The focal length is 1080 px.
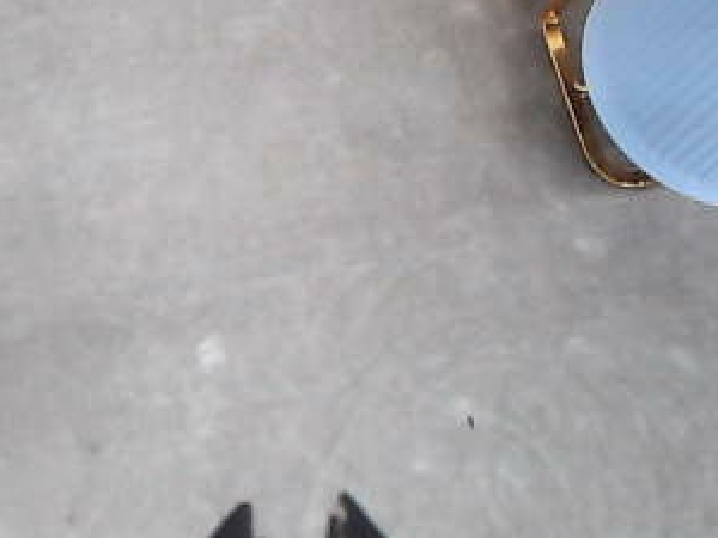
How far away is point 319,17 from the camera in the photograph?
1.166 feet

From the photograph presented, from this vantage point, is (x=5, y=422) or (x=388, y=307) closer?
(x=5, y=422)

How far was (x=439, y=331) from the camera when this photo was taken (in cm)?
33.5

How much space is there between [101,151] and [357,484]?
0.415ft

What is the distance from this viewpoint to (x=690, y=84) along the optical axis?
283 mm

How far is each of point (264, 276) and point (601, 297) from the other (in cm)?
10.8

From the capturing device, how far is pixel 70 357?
0.31m

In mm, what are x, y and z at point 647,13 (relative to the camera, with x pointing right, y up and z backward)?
(75, 67, -290)

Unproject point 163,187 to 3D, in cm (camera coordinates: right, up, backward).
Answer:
(-6.0, 2.5, -32.9)

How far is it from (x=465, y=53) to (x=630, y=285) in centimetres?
9.3

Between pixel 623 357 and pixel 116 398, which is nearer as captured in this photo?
pixel 116 398

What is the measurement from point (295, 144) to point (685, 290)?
13.3 centimetres

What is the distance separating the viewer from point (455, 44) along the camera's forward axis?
1.191 feet

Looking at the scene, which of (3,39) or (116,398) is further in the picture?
(3,39)

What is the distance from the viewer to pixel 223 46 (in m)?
0.35

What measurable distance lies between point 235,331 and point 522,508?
3.94 inches

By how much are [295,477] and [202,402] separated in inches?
1.36

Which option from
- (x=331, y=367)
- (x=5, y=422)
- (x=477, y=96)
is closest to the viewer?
(x=5, y=422)

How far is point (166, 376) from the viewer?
12.36 inches

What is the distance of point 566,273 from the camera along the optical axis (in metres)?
0.35

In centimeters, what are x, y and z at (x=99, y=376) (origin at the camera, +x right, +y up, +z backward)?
(-7.5, -3.1, -31.0)

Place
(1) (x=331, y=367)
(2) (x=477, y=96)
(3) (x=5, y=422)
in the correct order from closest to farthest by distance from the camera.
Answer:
(3) (x=5, y=422) → (1) (x=331, y=367) → (2) (x=477, y=96)

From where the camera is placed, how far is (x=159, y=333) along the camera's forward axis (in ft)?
1.04
